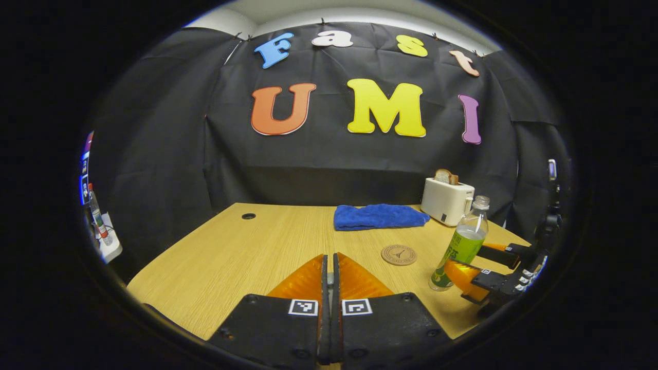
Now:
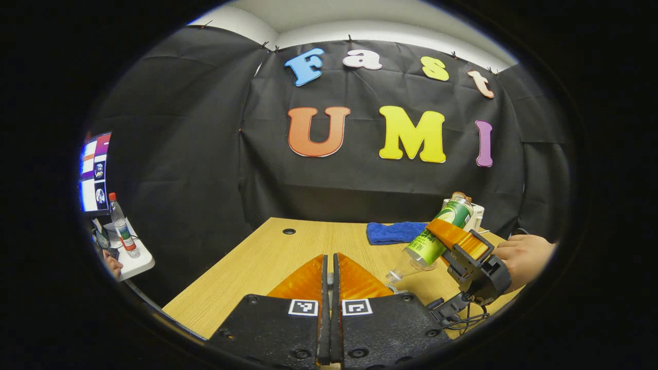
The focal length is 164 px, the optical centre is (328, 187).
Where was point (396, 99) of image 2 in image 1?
[367, 73]
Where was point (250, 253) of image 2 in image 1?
[202, 238]
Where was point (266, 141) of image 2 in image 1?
[230, 124]
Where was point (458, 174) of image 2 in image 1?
[442, 151]
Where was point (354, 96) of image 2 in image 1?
[321, 72]
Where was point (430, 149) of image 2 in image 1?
[406, 122]
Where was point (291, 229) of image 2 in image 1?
[251, 214]
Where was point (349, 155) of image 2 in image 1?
[314, 131]
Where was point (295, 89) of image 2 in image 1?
[262, 71]
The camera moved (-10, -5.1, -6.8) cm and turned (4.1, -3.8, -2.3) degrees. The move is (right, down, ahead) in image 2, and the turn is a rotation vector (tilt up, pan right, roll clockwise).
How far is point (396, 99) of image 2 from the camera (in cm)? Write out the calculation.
In image 1: (367, 73)
Lens distortion: too large to triangulate
Depth by eye ≈ 66.3 cm
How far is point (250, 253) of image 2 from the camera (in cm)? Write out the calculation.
In image 1: (202, 238)
Lens distortion: too large to triangulate
Depth by eye ≈ 41.5 cm
